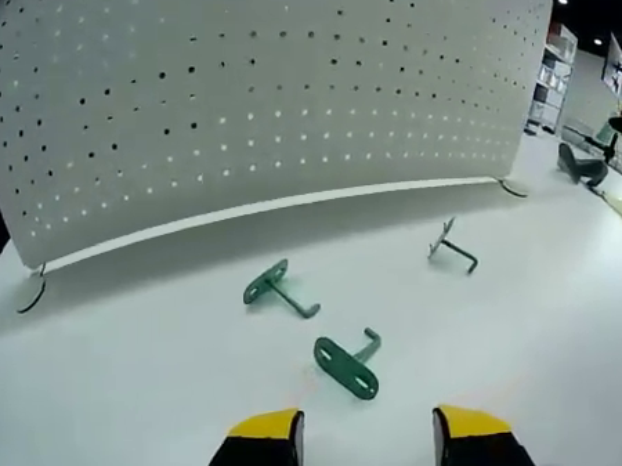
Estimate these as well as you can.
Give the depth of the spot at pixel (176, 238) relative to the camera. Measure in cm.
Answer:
About 27.1 centimeters.
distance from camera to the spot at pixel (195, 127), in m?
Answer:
Its depth is about 0.238 meters.
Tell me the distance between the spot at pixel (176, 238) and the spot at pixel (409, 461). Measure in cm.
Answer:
roughly 26.8 centimeters
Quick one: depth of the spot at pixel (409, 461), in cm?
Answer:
10.8 centimeters or so.
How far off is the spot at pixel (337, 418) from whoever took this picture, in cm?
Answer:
13.3 centimeters or so.
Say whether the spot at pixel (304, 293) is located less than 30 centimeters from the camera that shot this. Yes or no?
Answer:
yes
